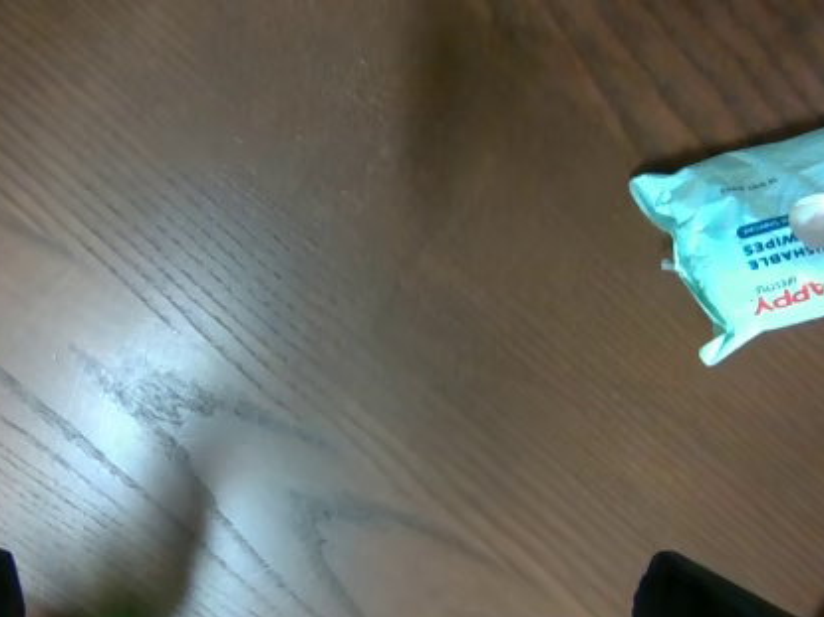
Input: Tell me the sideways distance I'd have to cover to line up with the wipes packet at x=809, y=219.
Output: 181 millimetres to the right
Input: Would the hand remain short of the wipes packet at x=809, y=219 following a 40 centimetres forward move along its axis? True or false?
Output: false
